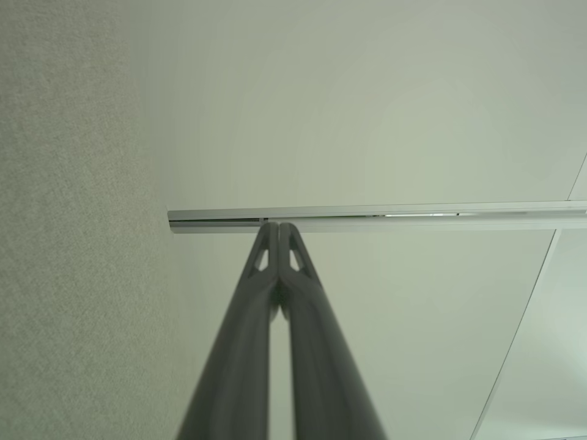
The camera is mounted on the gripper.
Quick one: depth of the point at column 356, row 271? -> 0.85 meters
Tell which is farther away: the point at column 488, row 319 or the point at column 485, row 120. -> The point at column 488, row 319
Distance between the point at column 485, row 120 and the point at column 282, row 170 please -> 0.48 meters
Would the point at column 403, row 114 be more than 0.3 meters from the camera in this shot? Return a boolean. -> True
